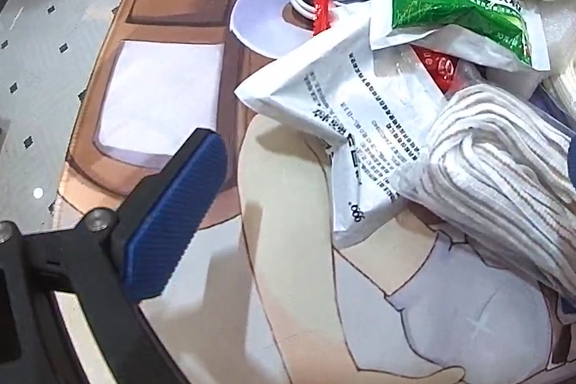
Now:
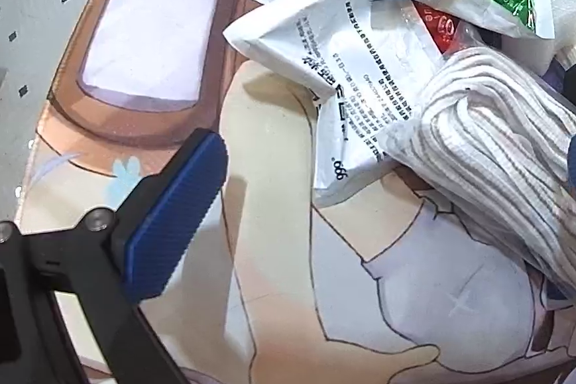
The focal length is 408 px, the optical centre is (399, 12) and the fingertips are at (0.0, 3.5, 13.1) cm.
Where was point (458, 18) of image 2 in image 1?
[456, 57]
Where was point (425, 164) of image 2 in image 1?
[436, 200]
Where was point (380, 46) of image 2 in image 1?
[384, 93]
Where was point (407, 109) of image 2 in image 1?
[415, 150]
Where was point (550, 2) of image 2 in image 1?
[543, 33]
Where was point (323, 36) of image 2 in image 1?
[330, 87]
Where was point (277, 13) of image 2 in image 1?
[285, 70]
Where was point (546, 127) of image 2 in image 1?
[548, 154]
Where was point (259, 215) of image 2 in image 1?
[284, 260]
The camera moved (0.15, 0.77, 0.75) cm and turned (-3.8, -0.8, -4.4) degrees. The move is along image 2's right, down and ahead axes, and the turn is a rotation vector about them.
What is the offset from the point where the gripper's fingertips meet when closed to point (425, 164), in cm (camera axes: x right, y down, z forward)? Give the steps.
Match in image 1: (436, 200)
Lens distortion: too large to triangulate
Depth ≈ 12.0 cm
Right of the camera ≈ 0.8 cm
Down from the camera ≈ 4.7 cm
From the fingertips = (right, down, depth) - fingertips = (0.8, 4.7, 12.0) - (0.0, 3.5, 13.1) = (0.8, 1.2, -1.1) cm
Between the fingers? yes
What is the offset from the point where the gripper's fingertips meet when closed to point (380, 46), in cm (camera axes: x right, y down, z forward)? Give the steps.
Match in image 1: (384, 93)
Lens distortion: small
With the camera's turn undone = (384, 93) rotated by (3.8, 0.8, 4.4) degrees = (385, 64)
Parallax in y = 64 - 46 = 18 px
Pixels from centre = 64 - 12 = 52 px
Depth = (focal length × move down - pixels from centre × move ahead) / parallax = (408 × 0.77 - 52 × 0.75) / 18 = (314.16 - 39) / 18 = 275.16 / 18 = 15.3 cm
Right of the camera = (x - centre x) × depth / focal length = (380 - 399) × 15.3 / 408 = -0.7 cm
Down from the camera = (y - centre y) × depth / focal length = (46 - 12) × 15.3 / 408 = 1.3 cm
From the fingertips = (right, down, depth) - fingertips = (-0.7, 1.3, 15.3) - (0.0, 3.5, 13.1) = (-0.7, -2.2, 2.2) cm
Between the fingers? no
